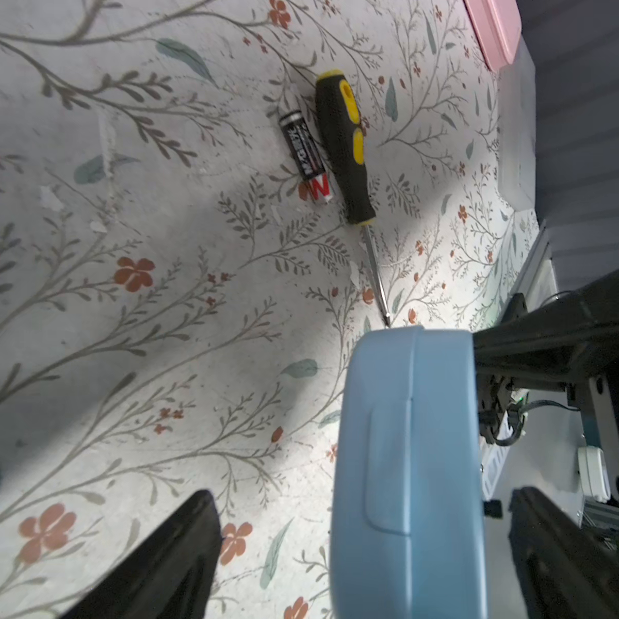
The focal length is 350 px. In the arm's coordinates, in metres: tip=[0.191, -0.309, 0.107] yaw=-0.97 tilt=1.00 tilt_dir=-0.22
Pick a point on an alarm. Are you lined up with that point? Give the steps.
Alarm: at (403, 456)
Spot straight below the gripper: (361, 505)
Gap right in the picture ≈ -0.008 m, ignoring height (the point only appears right of the landing spot because of the viewpoint)
Gap up in the picture ≈ 0.016 m
Picture right, in the arm's axes = (cos(yaw), sin(yaw)) = (cos(-0.97), sin(-0.97)) = (0.565, -0.825)
Picture up, in the arm's axes = (-sin(yaw), cos(yaw)) = (0.825, 0.565)
Move = gap right * picture right + gap up * picture up = -0.008 * (0.565, -0.825) + 0.016 * (0.825, 0.565) = (0.009, 0.016) m
New position = tip + move = (0.191, -0.309) + (0.009, 0.016) = (0.200, -0.293) m
Distance to move = sqrt(0.009^2 + 0.016^2) = 0.018 m
Lined up (within 0.02 m)? 0.018 < 0.02, so yes
